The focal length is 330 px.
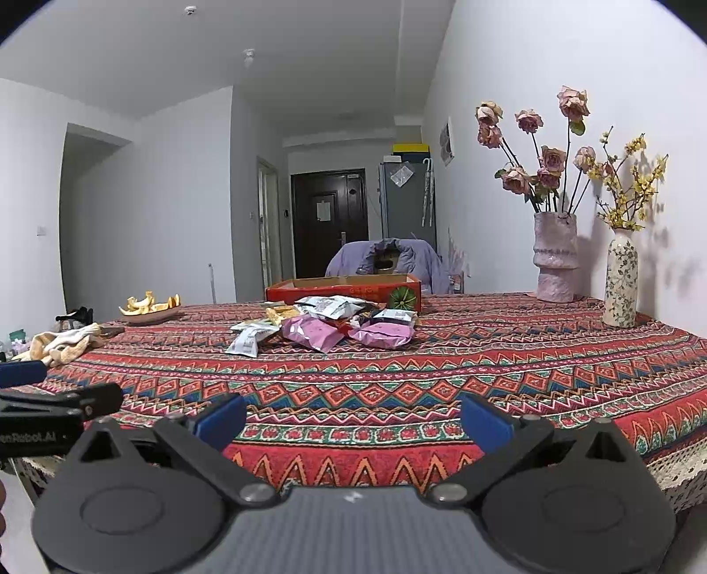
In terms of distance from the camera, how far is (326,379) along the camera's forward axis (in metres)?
0.366

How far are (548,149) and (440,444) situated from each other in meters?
0.722

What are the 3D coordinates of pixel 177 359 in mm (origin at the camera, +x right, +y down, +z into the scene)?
(-276, 62, 457)

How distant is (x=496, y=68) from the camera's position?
108.0 cm

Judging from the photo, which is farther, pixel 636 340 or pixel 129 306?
pixel 129 306

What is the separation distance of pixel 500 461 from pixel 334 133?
5108 mm

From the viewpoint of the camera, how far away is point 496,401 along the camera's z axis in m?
0.274

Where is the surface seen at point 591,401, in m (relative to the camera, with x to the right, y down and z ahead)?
(0.230, 0.080, 0.253)

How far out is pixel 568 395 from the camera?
271 millimetres

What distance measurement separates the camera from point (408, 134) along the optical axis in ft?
11.853

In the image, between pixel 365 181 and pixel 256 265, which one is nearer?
pixel 256 265

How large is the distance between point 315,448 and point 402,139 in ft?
13.859

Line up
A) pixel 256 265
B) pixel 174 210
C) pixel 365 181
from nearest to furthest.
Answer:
pixel 174 210 < pixel 256 265 < pixel 365 181

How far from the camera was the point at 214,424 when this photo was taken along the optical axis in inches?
3.81

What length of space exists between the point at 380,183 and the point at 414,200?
38.8 cm

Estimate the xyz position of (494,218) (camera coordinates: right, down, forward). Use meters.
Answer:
(0.716, -0.520, 1.533)

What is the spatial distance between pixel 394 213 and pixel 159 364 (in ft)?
10.092

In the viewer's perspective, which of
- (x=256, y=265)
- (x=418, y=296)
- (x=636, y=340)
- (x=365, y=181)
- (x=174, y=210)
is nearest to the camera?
(x=636, y=340)

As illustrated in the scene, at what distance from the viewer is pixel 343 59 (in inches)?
90.83

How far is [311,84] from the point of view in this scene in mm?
2804

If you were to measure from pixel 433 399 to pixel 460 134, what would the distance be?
219.0 centimetres

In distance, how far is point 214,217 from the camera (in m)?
2.860

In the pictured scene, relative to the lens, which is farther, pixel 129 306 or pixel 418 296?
pixel 129 306
